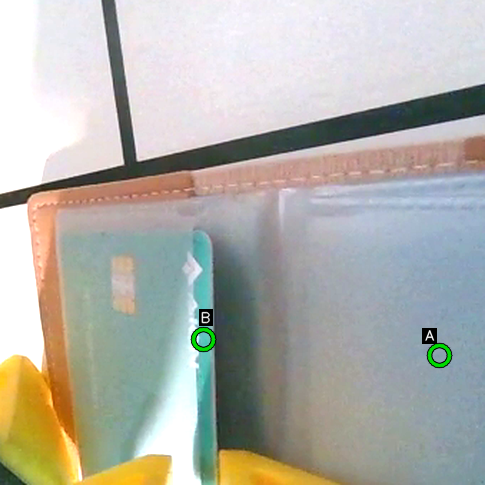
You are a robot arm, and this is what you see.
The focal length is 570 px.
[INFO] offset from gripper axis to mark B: 0.2 cm to the right, then 2.1 cm up
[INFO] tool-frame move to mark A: 3.4 cm to the right, then 2.7 cm up, then 0.2 cm back
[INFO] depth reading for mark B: 9.4 cm
